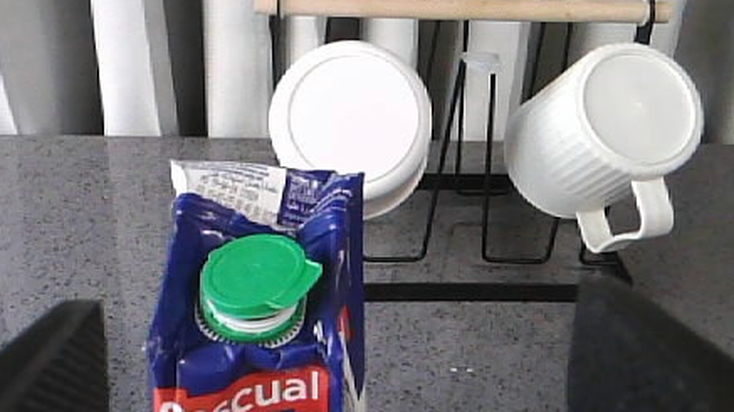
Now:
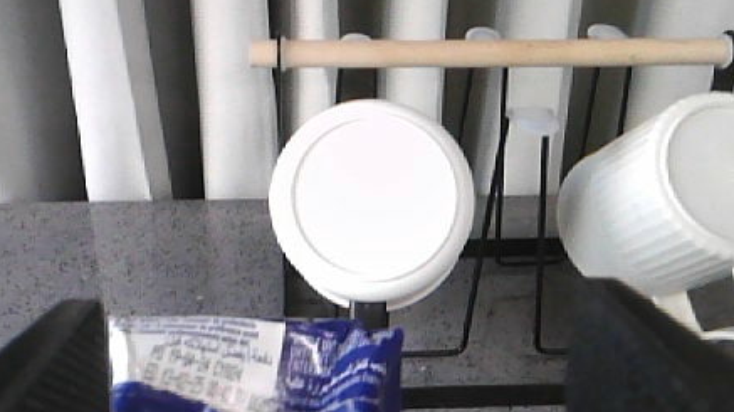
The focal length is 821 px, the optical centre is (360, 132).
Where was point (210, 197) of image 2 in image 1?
[212, 134]
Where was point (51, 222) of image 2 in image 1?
[74, 151]
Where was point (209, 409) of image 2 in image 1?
[237, 214]
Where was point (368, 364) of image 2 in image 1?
[340, 190]
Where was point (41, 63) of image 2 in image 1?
[67, 11]
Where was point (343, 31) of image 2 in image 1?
out of view
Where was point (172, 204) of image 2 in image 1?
[179, 140]
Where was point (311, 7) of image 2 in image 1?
out of view
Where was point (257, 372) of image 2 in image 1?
[268, 197]
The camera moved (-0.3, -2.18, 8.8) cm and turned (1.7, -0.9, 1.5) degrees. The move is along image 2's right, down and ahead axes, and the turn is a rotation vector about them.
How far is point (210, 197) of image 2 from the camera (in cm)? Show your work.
In image 1: (212, 134)
Lens distortion: small
Corrected for the turn = (212, 134) rotated by (-1.7, 0.9, -1.5) degrees = (226, 162)
Shift in y = 162 - 197 = -35 px
Pixels from centre = 162 - 132 = 30 px
Depth = (focal length · move down - pixels from centre · move ahead) / shift = (821 · (-2.18) - 30 · 8.8) / (-35) = (-1789.78 - 264) / (-35) = -2053.78 / (-35) = 58.7 cm
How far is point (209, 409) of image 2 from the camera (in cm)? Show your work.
In image 1: (237, 214)
Lens distortion: small
Corrected for the turn = (237, 214) rotated by (-1.7, 0.9, -1.5) degrees = (252, 242)
Shift in y = 242 - 409 = -167 px
Pixels from centre = 242 - 132 = 110 px
Depth = (focal length · move down - pixels from centre · move ahead) / shift = (821 · (-2.18) - 110 · 8.8) / (-167) = (-1789.78 - 968) / (-167) = -2757.78 / (-167) = 16.5 cm
